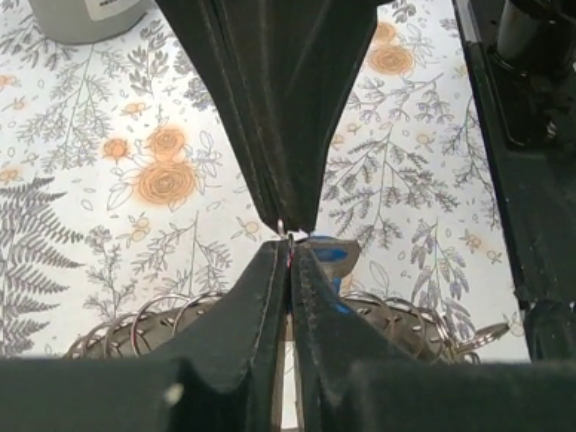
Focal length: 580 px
the spot at pixel [199, 129] range from camera:
456 millimeters.
the spot at pixel [529, 248]–the spot at pixel [270, 285] distance:
312 millimeters.
the spot at pixel [49, 285] camera range:
377 millimeters.
